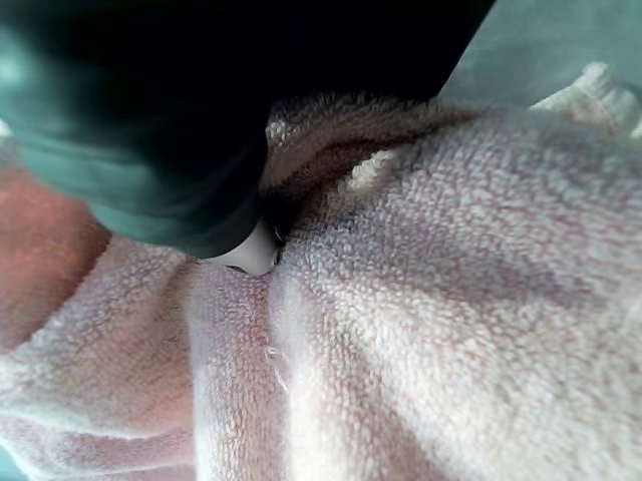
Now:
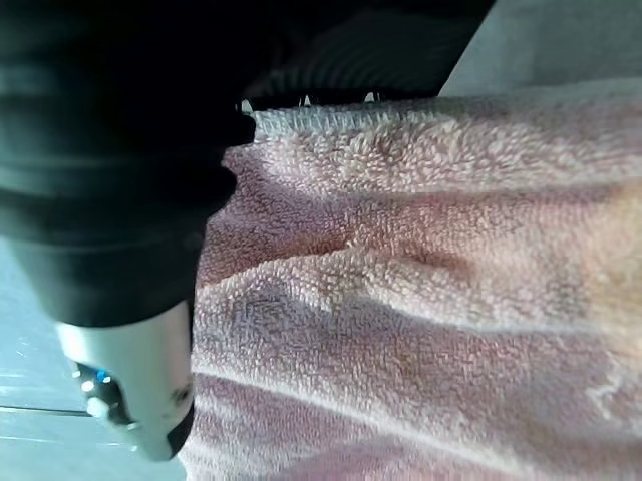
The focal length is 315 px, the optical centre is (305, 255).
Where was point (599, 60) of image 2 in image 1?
[507, 55]
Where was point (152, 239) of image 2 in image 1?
on the gripper
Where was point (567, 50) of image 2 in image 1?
[479, 37]
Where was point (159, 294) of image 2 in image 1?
on the gripper
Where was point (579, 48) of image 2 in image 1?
[491, 38]
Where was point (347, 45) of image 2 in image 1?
moved
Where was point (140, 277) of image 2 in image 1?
on the gripper
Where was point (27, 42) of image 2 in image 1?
on the gripper
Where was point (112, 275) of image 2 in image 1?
on the gripper
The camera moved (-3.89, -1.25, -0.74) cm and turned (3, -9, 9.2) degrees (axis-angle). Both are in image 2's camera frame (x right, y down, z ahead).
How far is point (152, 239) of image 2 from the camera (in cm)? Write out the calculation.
Same point in image 1: it moves with the camera, so can't triangulate
Estimated depth: about 6.4 cm
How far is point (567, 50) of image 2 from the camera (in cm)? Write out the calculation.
Same point in image 1: (479, 37)
Lens distortion: small
Corrected for the turn = (479, 37) rotated by (-3, 9, -9.2) degrees = (502, 11)
Shift in x = 502 - 567 = -65 px
Pixels from centre = 502 - 305 = 197 px
Depth = (focal length * move right - pixels from centre * move ahead) / shift = (315 * (-3.89) - 197 * (-0.74)) / (-65) = (-1225.35 - (-145.78)) / (-65) = -1079.57 / (-65) = 16.6 cm
